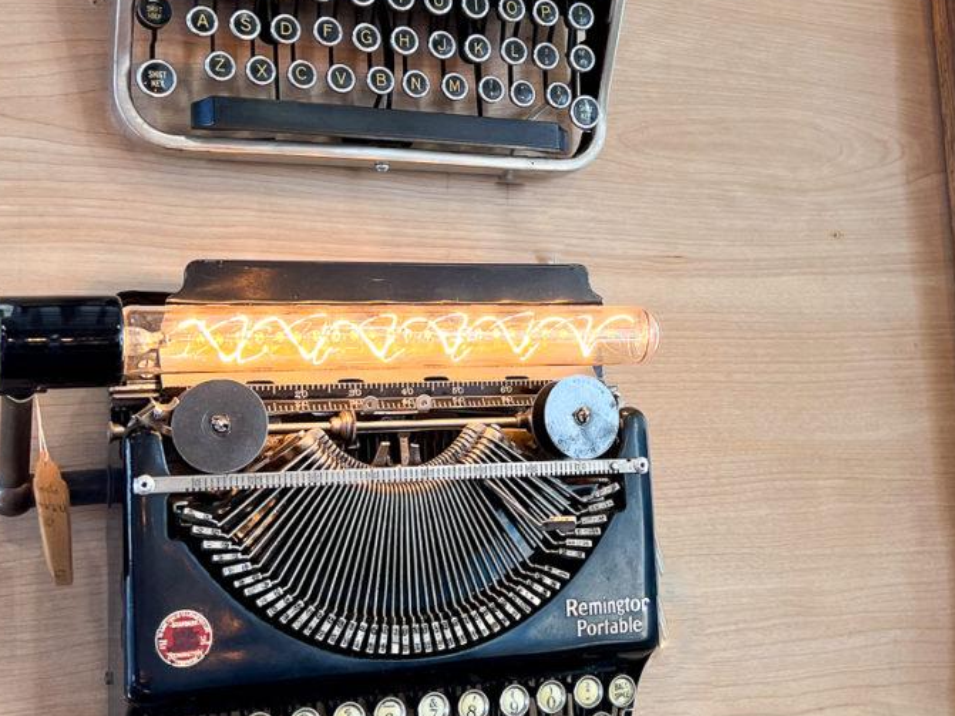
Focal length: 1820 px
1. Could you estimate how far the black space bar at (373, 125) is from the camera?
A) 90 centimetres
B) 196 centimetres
A) 90 centimetres
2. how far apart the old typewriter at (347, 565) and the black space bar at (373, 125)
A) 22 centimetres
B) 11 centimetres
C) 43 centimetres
A) 22 centimetres
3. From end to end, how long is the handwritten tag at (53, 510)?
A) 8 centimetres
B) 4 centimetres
A) 8 centimetres
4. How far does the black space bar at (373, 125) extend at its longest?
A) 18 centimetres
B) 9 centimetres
A) 18 centimetres
